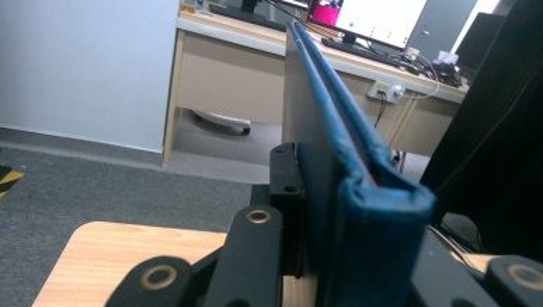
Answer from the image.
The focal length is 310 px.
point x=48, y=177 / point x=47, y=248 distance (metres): 0.39
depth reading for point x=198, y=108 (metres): 1.46
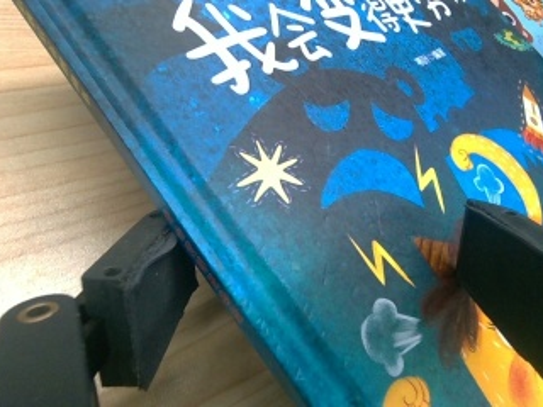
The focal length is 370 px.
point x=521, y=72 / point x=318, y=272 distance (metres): 0.17
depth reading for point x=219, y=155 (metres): 0.08
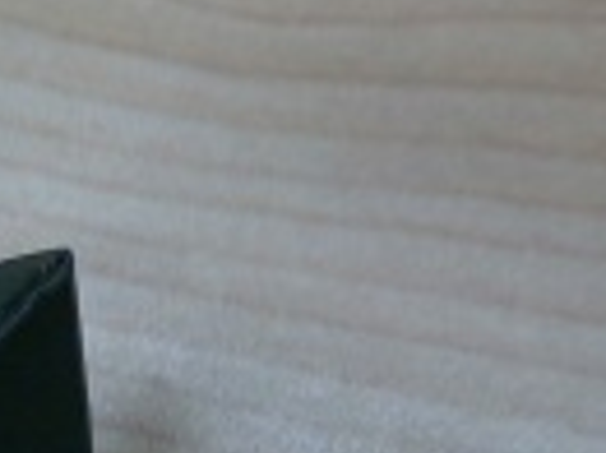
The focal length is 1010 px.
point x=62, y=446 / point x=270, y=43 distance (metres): 0.06
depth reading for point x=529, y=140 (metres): 0.12
